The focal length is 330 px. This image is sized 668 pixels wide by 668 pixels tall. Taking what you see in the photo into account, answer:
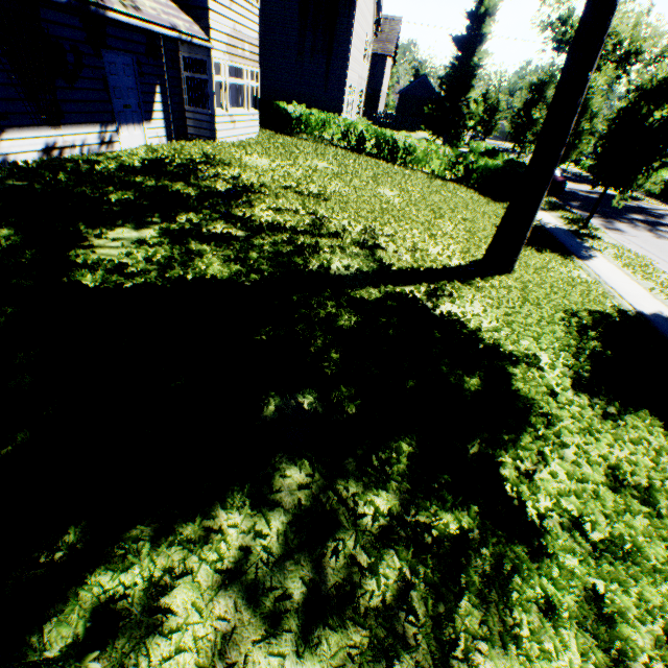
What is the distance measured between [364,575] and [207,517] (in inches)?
46.6

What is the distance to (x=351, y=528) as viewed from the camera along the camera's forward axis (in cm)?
259

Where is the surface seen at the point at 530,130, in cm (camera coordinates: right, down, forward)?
(1185, -1223, 2012)

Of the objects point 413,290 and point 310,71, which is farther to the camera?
point 310,71

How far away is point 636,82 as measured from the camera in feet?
42.0

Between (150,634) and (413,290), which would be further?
(413,290)

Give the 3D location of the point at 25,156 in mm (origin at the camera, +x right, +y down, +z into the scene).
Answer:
(-6662, -3844, 7215)

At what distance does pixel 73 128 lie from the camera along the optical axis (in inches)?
320

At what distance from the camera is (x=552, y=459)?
374 centimetres

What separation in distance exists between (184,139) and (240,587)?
14266 millimetres

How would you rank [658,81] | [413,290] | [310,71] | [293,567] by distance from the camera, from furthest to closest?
[310,71]
[658,81]
[413,290]
[293,567]

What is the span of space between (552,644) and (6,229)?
766 cm

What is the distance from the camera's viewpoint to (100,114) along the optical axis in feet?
28.7

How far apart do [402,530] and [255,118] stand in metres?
17.1

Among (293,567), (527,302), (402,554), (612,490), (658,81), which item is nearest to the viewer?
(293,567)

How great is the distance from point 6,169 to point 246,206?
4.53m

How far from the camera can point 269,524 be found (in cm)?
244

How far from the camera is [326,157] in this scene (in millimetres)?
15672

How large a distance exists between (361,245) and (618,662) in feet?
21.8

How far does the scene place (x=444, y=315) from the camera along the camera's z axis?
5832mm

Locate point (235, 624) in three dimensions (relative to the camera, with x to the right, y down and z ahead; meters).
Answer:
(-0.58, 1.71, 1.96)

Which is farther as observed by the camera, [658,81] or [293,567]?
[658,81]

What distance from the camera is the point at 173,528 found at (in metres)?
2.26
